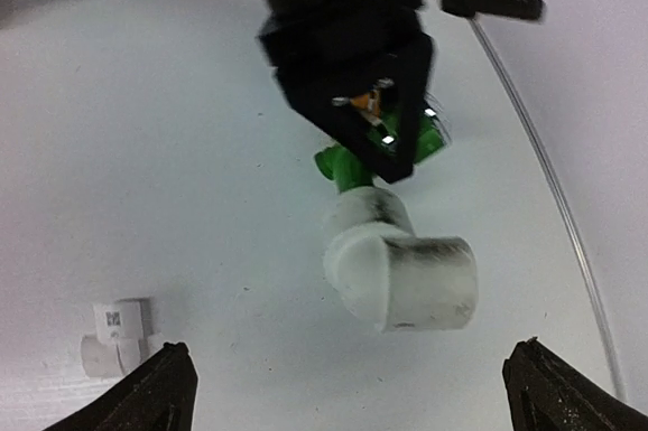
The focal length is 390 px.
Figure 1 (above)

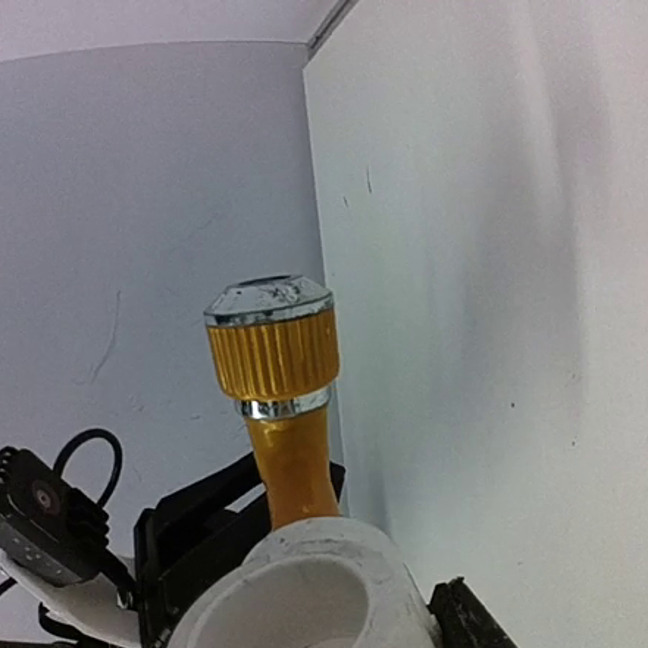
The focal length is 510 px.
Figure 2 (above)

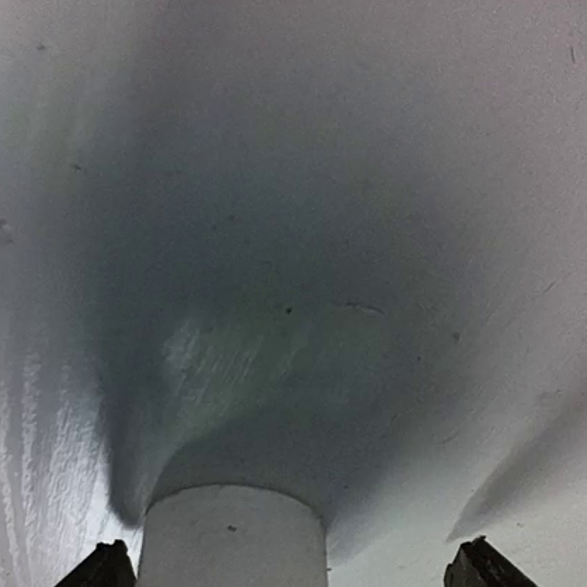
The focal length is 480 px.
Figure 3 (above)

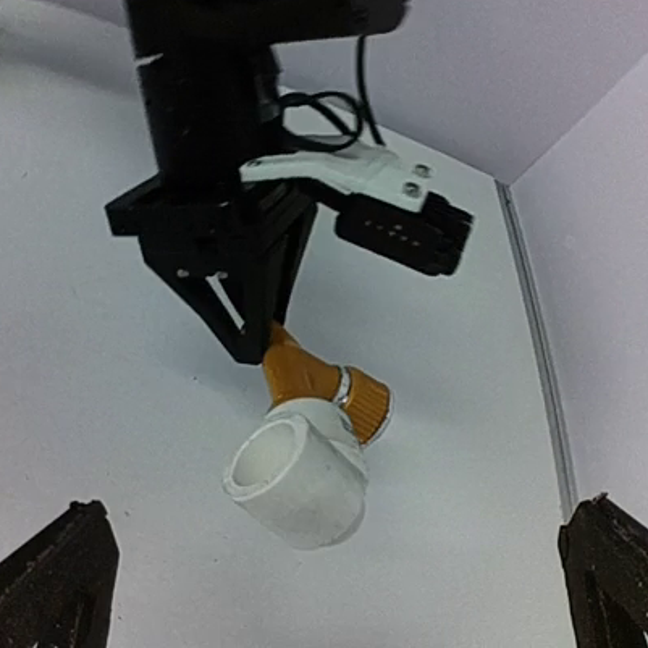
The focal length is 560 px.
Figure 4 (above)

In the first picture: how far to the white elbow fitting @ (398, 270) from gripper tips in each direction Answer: My fingers reach the white elbow fitting @ (398, 270) once I move 1.4 cm to the right, 0.2 cm up and 3.9 cm forward.
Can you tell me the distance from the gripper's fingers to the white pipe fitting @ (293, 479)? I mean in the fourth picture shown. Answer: Distance from the fingertips to the white pipe fitting @ (293, 479): 7.4 cm.
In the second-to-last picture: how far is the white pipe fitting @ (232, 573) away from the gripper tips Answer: The white pipe fitting @ (232, 573) sits 2.9 cm from the gripper's fingertips.
